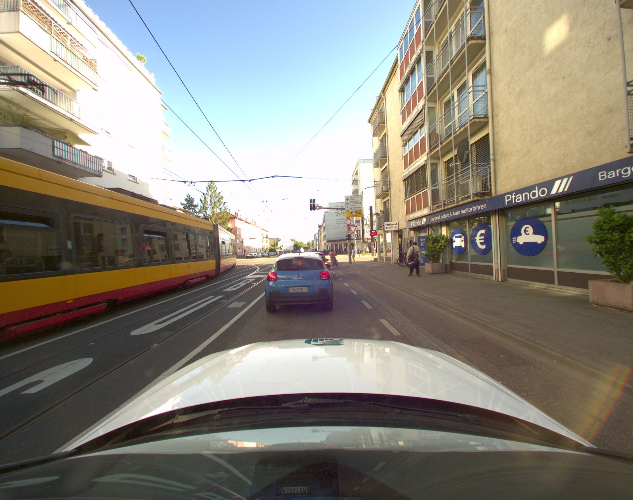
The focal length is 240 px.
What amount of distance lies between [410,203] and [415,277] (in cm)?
539

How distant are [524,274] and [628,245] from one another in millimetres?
3115

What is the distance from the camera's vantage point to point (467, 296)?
631 cm

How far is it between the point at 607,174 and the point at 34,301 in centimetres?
1133

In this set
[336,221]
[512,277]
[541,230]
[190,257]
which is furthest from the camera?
[336,221]

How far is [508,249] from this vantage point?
26.5 ft

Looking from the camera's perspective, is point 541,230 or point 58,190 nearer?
point 58,190

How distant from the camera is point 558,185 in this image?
18.9 ft

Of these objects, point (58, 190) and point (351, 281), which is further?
point (351, 281)

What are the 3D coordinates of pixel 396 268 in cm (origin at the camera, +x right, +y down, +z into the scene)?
(483, 124, 1520)

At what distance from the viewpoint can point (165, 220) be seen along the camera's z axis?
8.63 metres

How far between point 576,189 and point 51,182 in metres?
11.2

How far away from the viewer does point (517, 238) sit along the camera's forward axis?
24.9 ft

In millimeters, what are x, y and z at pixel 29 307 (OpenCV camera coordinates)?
(-5215, 1033, 4239)

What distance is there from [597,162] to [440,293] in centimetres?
456

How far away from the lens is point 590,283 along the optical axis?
4.84 m

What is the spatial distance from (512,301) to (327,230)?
227 feet

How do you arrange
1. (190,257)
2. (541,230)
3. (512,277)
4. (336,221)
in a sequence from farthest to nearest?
(336,221), (190,257), (512,277), (541,230)

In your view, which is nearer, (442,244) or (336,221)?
(442,244)

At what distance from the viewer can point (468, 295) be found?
645 centimetres

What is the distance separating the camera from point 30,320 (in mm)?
4276

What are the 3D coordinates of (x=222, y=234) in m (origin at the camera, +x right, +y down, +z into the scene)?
(-6.27, -0.87, 15.06)

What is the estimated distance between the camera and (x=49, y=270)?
4.66 metres
